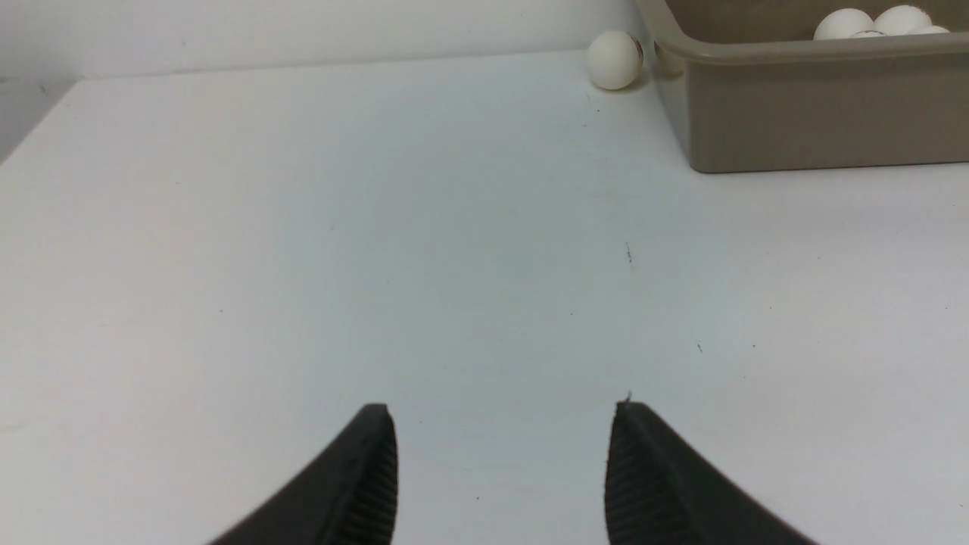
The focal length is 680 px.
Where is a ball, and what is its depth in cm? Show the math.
Location: (614, 60)
Opposite edges: (615, 30), (615, 90)
Apparent span = 90 - 30 = 60 px
True span ≈ 4.2 cm
Depth = focal length × true span / apparent span = 680 × 4.2 / 60 = 47.6 cm
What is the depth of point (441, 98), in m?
0.52
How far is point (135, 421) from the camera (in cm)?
30.2
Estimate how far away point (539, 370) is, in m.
0.31
